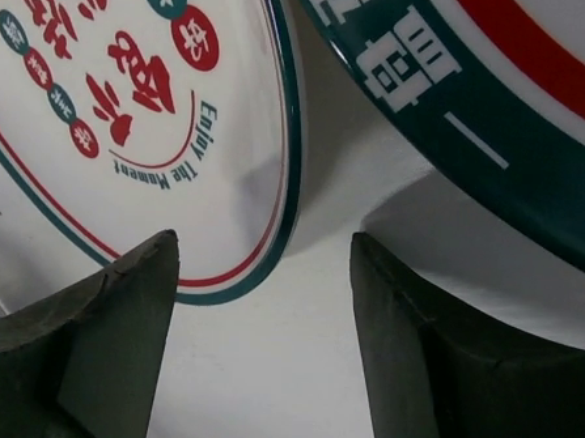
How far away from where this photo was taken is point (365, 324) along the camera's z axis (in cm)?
12.8

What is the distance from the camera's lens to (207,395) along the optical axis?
0.968 ft

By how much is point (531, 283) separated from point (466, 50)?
0.199ft

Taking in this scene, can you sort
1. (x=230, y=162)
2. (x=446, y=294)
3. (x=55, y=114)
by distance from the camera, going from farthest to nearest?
(x=55, y=114), (x=230, y=162), (x=446, y=294)

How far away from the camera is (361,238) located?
5.45 inches

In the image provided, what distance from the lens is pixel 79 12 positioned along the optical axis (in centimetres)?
16.3

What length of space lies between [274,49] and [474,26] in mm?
38

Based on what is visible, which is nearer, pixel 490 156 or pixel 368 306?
pixel 490 156

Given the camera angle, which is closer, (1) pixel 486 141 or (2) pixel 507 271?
(1) pixel 486 141

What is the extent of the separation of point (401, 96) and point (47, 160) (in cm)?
19.3

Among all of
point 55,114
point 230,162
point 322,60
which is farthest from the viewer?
point 55,114

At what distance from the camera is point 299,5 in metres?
0.113

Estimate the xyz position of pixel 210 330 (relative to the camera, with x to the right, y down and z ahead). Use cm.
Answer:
(-3.9, 5.2, 24.4)

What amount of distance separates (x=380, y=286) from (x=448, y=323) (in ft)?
0.086

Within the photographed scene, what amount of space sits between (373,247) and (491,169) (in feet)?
0.155

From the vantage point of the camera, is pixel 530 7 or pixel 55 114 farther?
pixel 55 114

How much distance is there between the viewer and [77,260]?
1.014 feet

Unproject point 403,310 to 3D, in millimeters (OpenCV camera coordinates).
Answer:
(19, 16, 91)

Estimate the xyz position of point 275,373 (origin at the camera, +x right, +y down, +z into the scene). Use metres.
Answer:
(-0.007, 0.066, 0.225)

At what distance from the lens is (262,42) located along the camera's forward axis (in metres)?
0.125

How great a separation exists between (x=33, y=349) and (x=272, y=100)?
8.6cm

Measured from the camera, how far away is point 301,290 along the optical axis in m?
0.178

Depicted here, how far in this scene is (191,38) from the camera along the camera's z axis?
138 millimetres
